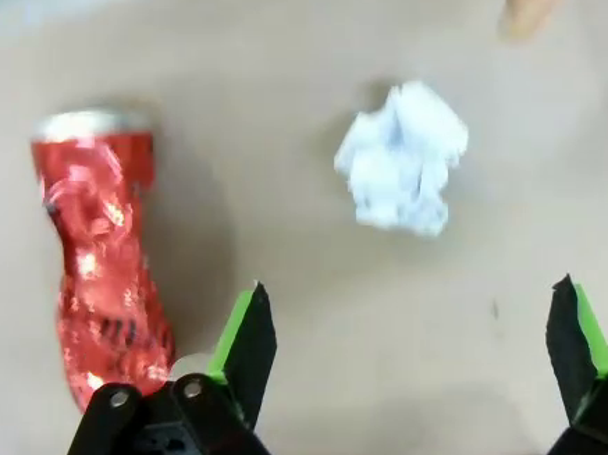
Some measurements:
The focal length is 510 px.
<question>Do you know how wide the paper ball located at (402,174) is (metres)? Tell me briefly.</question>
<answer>The breadth of the paper ball located at (402,174) is about 0.045 metres.</answer>
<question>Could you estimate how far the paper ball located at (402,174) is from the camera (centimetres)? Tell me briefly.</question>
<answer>The range from the camera to the paper ball located at (402,174) is 18.8 centimetres.</answer>
